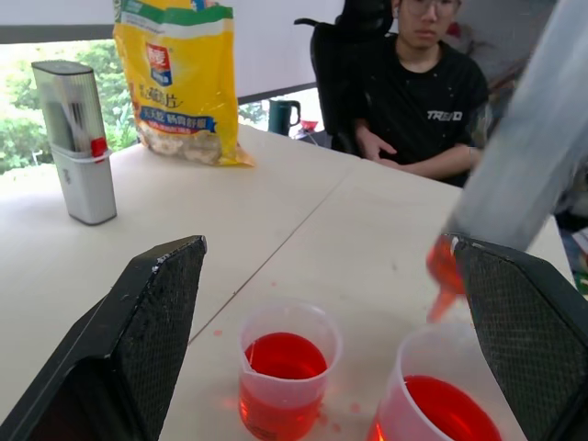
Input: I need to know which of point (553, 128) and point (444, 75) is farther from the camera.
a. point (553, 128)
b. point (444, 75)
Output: b. point (444, 75)
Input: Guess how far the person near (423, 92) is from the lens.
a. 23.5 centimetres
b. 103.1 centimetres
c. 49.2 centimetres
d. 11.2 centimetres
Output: b. 103.1 centimetres
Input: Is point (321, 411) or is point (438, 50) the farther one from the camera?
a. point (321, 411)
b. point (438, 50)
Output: b. point (438, 50)
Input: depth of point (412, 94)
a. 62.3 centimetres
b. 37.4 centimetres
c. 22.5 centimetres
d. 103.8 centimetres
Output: d. 103.8 centimetres
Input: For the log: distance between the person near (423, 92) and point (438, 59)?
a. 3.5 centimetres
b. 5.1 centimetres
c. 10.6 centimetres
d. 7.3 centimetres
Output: c. 10.6 centimetres
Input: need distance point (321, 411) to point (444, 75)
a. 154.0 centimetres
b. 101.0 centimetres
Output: b. 101.0 centimetres
